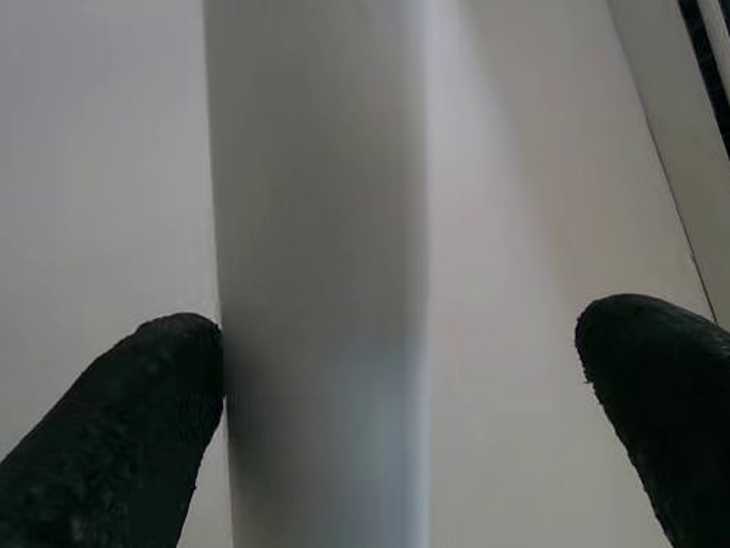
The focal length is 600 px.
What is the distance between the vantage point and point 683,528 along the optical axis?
73 mm

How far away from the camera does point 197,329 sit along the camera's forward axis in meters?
0.088

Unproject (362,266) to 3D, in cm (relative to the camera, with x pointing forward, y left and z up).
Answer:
(9.2, 0.0, 0.1)

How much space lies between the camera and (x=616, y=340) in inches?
3.56

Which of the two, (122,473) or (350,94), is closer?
(122,473)

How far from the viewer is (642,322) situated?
87 mm

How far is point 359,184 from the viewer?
0.091m

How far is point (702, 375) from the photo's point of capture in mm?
71

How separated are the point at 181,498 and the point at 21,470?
24 mm

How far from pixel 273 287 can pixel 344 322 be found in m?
0.012

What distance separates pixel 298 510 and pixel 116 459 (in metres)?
0.040

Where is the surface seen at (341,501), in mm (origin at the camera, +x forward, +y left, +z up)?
(96, 4, -37)

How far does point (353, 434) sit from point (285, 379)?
0.014 metres

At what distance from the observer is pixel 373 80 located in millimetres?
89

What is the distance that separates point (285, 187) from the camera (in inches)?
3.49

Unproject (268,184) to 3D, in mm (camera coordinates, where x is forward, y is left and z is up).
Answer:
(89, 14, 13)

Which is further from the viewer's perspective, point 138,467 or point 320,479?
point 320,479

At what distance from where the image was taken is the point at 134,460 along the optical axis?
0.216 feet

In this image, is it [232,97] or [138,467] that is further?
[232,97]

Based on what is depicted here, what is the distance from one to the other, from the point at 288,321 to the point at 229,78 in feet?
0.123
